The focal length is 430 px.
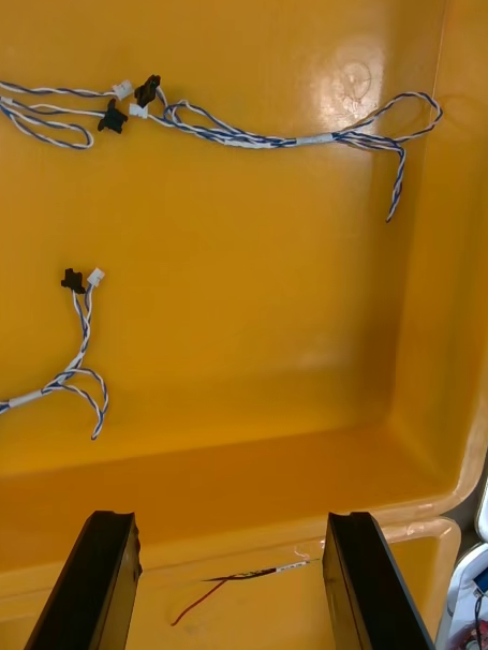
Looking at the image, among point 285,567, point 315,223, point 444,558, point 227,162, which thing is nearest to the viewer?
point 227,162

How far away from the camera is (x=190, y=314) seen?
23.9cm

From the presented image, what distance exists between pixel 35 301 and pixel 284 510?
174 millimetres

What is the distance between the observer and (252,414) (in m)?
0.273

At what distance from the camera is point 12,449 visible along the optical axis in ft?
0.803

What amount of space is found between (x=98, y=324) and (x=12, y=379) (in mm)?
57

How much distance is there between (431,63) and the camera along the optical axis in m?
0.219

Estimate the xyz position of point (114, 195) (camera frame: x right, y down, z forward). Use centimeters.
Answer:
(-6.4, -6.4, 20.7)

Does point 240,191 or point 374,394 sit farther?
point 374,394

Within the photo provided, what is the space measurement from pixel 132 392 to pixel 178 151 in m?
0.136

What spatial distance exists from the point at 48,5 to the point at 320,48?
124 millimetres

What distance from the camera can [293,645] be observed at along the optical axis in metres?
0.368

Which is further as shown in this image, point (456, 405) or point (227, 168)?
point (456, 405)

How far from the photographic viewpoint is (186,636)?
0.334 meters

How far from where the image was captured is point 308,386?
0.275 metres

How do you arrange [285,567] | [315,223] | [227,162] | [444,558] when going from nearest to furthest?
[227,162] → [315,223] → [444,558] → [285,567]

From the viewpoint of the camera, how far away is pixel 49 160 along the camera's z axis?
195mm

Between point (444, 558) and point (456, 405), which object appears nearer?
point (456, 405)

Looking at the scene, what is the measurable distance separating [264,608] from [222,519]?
0.173 meters

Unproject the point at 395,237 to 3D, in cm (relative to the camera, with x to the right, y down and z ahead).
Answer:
(8.9, -5.1, 25.0)

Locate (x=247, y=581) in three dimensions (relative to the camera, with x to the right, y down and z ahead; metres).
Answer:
(0.002, 0.199, 0.327)

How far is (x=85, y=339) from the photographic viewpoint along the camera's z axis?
0.226 m

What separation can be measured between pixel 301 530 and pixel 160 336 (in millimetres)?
131
